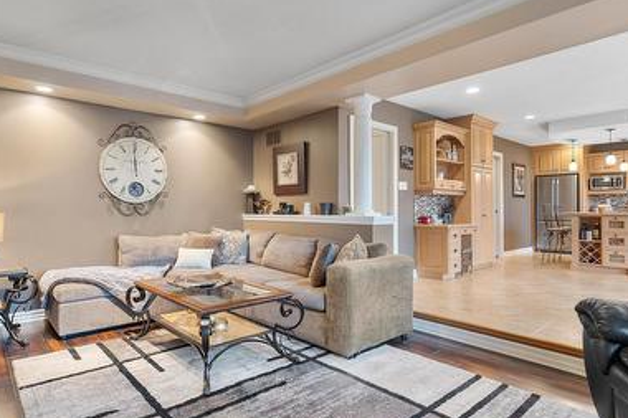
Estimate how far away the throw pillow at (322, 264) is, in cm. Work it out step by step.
Edges: (332, 242), (312, 286)
Real span: about 41.1 cm
Apparent span = sqrt((332 - 312)^2 + (286 - 242)^2) = 48 px
Focal length: about 390 px
Distance from the camera = focal length * real span / apparent span = 390 * 41.1 / 48 = 333.9 cm
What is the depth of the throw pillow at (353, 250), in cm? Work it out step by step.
Edges: (336, 256), (368, 256)
Real span: about 27.4 cm
Apparent span = 368 - 336 = 32 px
Distance from the camera = focal length * real span / apparent span = 390 * 27.4 / 32 = 333.9 cm
